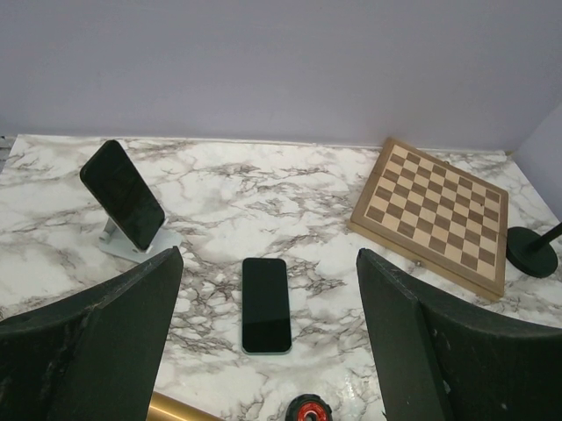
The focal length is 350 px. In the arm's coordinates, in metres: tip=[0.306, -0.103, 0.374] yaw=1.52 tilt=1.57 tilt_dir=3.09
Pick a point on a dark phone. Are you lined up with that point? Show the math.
Dark phone: at (123, 203)
Spot straight below the gripper: (217, 411)
Gap right in the image ≈ -0.152 m
Gap up in the image ≈ 0.208 m
Image right, in the arm's axes = (cos(yaw), sin(yaw)) = (cos(1.52), sin(1.52)) = (0.051, 0.999)
Image up, in the arm's axes = (-sin(yaw), cos(yaw)) = (-0.999, 0.051)
Move = gap right × image right + gap up × image up = -0.152 × (0.051, 0.999) + 0.208 × (-0.999, 0.051) = (-0.216, -0.141) m
Target = tip + move = (0.306, -0.103) + (-0.216, -0.141) = (0.090, -0.244) m
Distance to move = √((-0.216)² + (-0.141)²) = 0.258 m
Lined up (within 0.02 m)? 0.258 ≥ 0.02, so no
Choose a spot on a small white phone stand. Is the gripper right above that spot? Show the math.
Small white phone stand: at (164, 239)
Spot straight below the gripper: (217, 411)
Gap right in the image ≈ -0.111 m
Gap up in the image ≈ 0.231 m
Image right, in the arm's axes = (cos(yaw), sin(yaw)) = (cos(1.52), sin(1.52)) = (0.051, 0.999)
Image up, in the arm's axes = (-sin(yaw), cos(yaw)) = (-0.999, 0.051)
Move = gap right × image right + gap up × image up = -0.111 × (0.051, 0.999) + 0.231 × (-0.999, 0.051) = (-0.236, -0.099) m
Target = tip + move = (0.306, -0.103) + (-0.236, -0.099) = (0.070, -0.202) m
Distance to move = √((-0.236)² + (-0.099)²) = 0.256 m
Lined up (within 0.02 m)? 0.256 ≥ 0.02, so no
